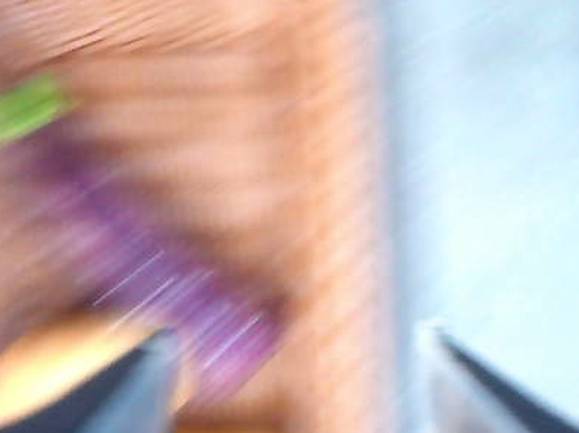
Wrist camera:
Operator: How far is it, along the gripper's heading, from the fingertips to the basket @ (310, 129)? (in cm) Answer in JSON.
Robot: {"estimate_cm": 19.0}
